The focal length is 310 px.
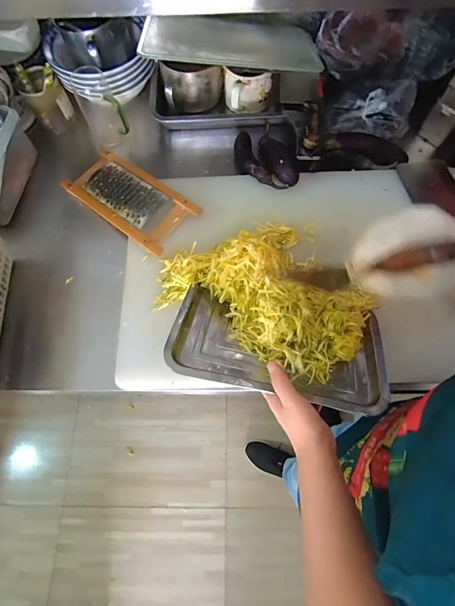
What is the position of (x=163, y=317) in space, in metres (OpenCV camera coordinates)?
(-0.108, 0.024, 0.523)

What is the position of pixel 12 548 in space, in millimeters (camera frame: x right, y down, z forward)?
(-773, 885, 1122)

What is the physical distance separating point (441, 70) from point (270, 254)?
55.9 cm

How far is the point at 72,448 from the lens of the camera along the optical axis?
125.0 centimetres

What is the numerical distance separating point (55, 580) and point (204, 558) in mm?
525

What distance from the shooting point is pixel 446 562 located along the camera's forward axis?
17.0cm

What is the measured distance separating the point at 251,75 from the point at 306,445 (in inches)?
26.49

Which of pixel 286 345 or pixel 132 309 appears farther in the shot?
pixel 132 309

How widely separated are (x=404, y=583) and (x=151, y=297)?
0.465 metres

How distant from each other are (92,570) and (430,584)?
135.7 cm

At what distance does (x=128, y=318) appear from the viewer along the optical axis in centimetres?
52.6

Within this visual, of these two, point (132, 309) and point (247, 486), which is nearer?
point (132, 309)

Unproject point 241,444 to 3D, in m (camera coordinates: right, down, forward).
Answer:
(0.053, 0.540, 1.194)

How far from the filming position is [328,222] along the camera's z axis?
0.587 metres

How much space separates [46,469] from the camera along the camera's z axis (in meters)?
1.226

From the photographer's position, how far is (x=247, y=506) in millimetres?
1145

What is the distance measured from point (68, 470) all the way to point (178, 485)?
0.437 meters

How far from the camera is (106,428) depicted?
1.264m

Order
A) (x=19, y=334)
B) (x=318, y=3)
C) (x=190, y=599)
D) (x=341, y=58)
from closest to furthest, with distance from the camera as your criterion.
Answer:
(x=318, y=3)
(x=19, y=334)
(x=341, y=58)
(x=190, y=599)

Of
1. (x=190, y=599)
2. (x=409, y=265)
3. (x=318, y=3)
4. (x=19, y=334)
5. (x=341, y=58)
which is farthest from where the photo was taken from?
(x=190, y=599)

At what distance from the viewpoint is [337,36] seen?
64.7cm

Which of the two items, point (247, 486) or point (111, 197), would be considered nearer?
point (111, 197)

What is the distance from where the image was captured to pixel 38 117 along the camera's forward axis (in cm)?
68.8
